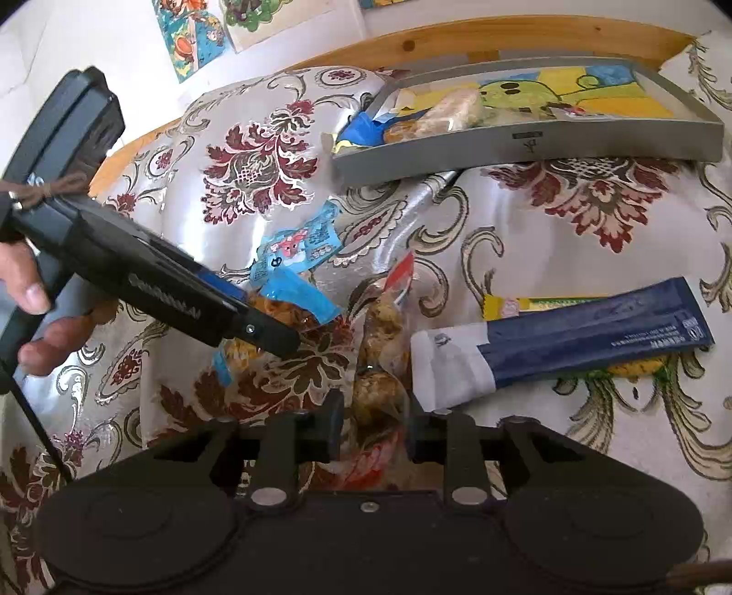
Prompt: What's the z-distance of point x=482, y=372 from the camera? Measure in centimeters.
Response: Looks like 15.0 centimeters.

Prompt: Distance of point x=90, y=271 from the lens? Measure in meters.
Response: Approximately 0.098 meters.

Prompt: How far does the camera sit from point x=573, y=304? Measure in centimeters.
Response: Approximately 15.5 centimeters.

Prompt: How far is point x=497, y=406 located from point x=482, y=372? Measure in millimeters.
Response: approx 23 millimeters

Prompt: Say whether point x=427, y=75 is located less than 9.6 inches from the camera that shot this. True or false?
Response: false

